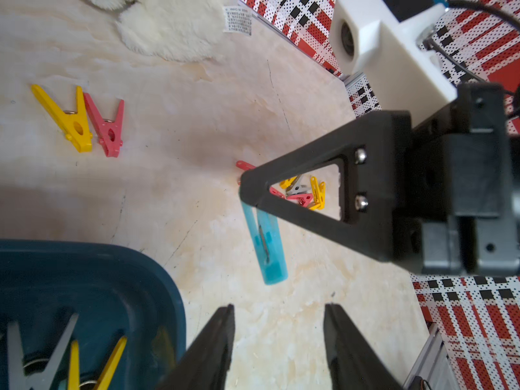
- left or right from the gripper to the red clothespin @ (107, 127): left
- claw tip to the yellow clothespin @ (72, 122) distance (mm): 208
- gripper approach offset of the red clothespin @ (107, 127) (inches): 5.1
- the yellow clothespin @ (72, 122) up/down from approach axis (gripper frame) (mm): 56 up
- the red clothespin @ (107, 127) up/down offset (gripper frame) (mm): 50 up
